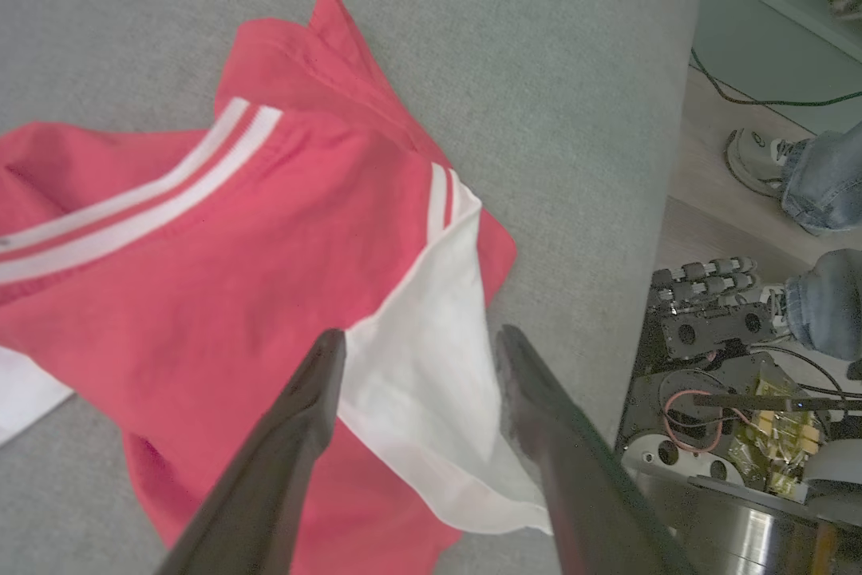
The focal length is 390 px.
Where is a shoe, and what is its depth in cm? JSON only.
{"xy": [754, 154], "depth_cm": 72.8}
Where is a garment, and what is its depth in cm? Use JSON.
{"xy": [151, 286], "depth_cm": 16.1}
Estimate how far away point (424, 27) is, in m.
0.24
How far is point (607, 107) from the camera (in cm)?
26.5
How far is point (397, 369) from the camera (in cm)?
16.3
